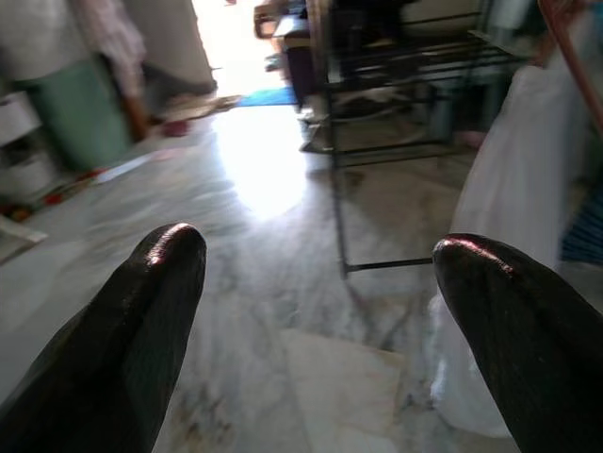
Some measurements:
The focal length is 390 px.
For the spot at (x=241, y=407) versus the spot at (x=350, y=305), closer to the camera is the spot at (x=241, y=407).
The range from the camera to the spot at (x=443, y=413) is 32.8in.
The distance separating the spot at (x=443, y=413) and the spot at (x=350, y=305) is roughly 14.1in.
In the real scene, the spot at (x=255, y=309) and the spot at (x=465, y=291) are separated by 42.4in, point to point.
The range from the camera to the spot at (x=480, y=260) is 3.3in.
